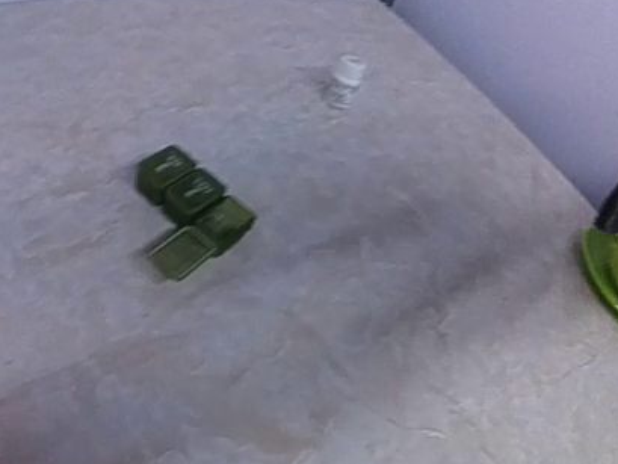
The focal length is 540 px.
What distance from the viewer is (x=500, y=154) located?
24.67 inches

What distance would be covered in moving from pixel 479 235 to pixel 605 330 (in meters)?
0.17

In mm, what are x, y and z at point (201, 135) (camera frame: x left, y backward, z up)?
(92, -445, 82)

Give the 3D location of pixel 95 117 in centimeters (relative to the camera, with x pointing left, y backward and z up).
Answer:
(17.6, -41.1, 9.5)

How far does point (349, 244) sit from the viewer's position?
1.393 feet

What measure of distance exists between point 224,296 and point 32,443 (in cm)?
15.6

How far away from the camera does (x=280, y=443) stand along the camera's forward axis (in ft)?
0.97

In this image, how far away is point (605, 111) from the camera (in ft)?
2.20

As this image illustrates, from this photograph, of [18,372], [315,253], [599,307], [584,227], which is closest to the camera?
[18,372]

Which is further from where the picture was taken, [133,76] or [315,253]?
[133,76]

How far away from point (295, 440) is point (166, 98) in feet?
1.02

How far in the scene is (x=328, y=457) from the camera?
0.985 feet

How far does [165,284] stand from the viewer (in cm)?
33.9

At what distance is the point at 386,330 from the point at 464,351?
7.0 cm

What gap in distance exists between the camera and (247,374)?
31.9 cm

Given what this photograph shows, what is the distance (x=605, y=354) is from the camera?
1.505ft

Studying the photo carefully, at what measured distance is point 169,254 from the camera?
13.13 inches

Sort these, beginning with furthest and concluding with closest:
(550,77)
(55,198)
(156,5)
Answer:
(550,77) → (156,5) → (55,198)

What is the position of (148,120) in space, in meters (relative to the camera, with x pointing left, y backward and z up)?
(0.136, -0.432, 0.094)

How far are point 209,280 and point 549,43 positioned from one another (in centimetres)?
63.2

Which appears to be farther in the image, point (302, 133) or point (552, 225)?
point (552, 225)

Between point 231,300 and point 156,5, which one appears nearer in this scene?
point 231,300

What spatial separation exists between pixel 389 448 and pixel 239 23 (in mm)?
489
